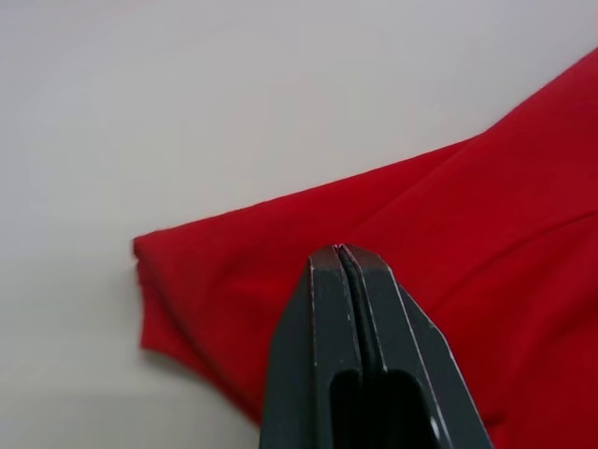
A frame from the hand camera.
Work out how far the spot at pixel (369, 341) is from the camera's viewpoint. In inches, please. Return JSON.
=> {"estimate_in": 2.4}
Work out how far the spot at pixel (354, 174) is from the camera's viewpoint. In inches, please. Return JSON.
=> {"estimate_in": 5.1}
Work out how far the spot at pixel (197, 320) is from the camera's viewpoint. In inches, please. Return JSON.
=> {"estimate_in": 3.7}
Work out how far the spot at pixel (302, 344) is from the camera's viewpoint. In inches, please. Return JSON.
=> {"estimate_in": 2.4}
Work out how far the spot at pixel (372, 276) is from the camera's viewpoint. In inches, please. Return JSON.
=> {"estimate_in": 2.8}
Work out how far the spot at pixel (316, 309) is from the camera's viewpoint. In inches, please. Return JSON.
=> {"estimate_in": 2.5}
